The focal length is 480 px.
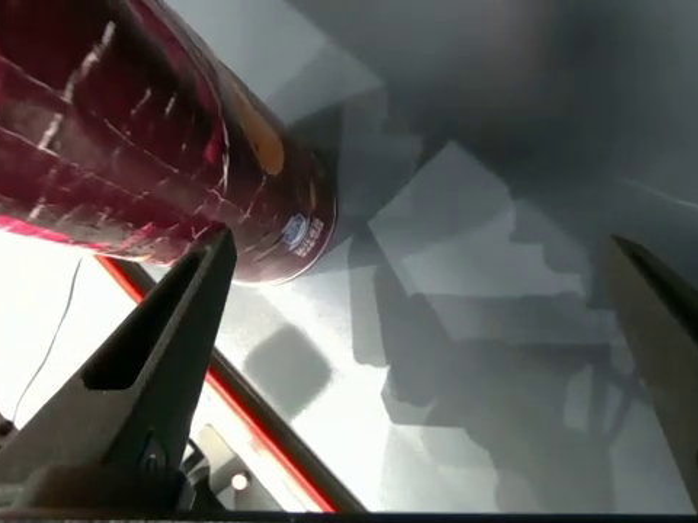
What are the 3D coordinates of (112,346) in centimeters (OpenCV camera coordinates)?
(-4.3, 1.5, 8.9)

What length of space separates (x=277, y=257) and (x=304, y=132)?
0.290 feet

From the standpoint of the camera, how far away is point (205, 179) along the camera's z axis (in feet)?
0.400

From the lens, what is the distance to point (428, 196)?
225mm

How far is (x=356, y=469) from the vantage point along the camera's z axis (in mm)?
208

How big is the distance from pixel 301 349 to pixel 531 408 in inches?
4.15

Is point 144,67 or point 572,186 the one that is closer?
point 144,67

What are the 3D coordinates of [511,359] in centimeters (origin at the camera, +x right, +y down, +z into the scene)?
(7.2, 4.3, 20.5)

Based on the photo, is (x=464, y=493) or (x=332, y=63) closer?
(x=464, y=493)

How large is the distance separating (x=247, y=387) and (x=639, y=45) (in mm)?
251

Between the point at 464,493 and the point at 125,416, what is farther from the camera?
the point at 464,493

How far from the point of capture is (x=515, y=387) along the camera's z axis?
0.202 metres

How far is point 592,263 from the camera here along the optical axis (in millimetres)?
206

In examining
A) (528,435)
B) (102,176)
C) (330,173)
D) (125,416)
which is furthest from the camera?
(330,173)

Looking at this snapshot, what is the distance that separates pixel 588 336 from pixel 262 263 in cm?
14.2

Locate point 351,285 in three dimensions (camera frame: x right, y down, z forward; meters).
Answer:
(0.001, 0.011, 0.223)

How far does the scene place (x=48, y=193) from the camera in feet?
0.314

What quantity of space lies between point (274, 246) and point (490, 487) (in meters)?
0.135

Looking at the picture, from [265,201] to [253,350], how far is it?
9.7 cm

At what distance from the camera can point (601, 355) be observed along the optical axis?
0.199 m

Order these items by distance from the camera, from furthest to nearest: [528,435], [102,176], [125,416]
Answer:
[528,435]
[102,176]
[125,416]

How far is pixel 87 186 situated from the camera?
0.098 meters

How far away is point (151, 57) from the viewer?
0.312ft
